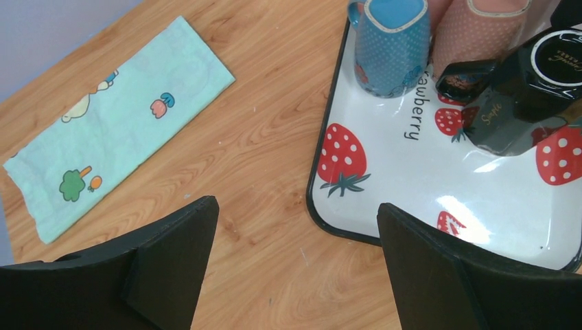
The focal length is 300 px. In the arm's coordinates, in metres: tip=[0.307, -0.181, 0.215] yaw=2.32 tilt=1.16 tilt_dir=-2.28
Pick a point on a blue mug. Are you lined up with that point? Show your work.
Blue mug: pixel (390, 22)
Spot straight below the gripper: (337, 231)
Offset right in the picture ≈ 0.062 m
Offset up in the picture ≈ 0.176 m
Picture right, in the arm's axes = (cos(yaw), sin(yaw)) = (cos(2.32), sin(2.32)) = (-0.681, 0.732)
Picture up, in the arm's axes = (-sin(yaw), cos(yaw)) = (-0.732, -0.681)
Move = offset right · picture right + offset up · picture up = 0.062 · (-0.681, 0.732) + 0.176 · (-0.732, -0.681) = (-0.171, -0.074) m
New position = tip + move = (0.307, -0.181) + (-0.171, -0.074) = (0.136, -0.255) m
Distance to move = √((-0.171)² + (-0.074)²) = 0.186 m
Lined up (within 0.02 m)? 0.186 ≥ 0.02, so no
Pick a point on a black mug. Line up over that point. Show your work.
Black mug: pixel (522, 87)
Spot straight below the gripper: (337, 231)
Offset right in the picture ≈ 0.155 m
Offset up in the picture ≈ 0.102 m
Picture right, in the arm's axes = (cos(yaw), sin(yaw)) = (cos(2.32), sin(2.32)) = (-0.681, 0.732)
Picture up, in the arm's axes = (-sin(yaw), cos(yaw)) = (-0.732, -0.681)
Move = offset right · picture right + offset up · picture up = 0.155 · (-0.681, 0.732) + 0.102 · (-0.732, -0.681) = (-0.180, 0.044) m
New position = tip + move = (0.307, -0.181) + (-0.180, 0.044) = (0.127, -0.137) m
Distance to move = √((-0.180)² + 0.044²) = 0.185 m
Lined up to begin with (within 0.02 m)? 0.185 ≥ 0.02, so no
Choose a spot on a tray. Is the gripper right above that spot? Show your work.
Tray: pixel (478, 194)
Spot straight below the gripper: (337, 231)
Offset right in the picture ≈ 0.146 m
Offset up in the picture ≈ 0.039 m
Picture right, in the arm's axes = (cos(yaw), sin(yaw)) = (cos(2.32), sin(2.32)) = (-0.681, 0.732)
Picture up, in the arm's axes = (-sin(yaw), cos(yaw)) = (-0.732, -0.681)
Move = offset right · picture right + offset up · picture up = 0.146 · (-0.681, 0.732) + 0.039 · (-0.732, -0.681) = (-0.128, 0.080) m
New position = tip + move = (0.307, -0.181) + (-0.128, 0.080) = (0.179, -0.101) m
Distance to move = √((-0.128)² + 0.080²) = 0.151 m
Lined up (within 0.02 m)? 0.151 ≥ 0.02, so no
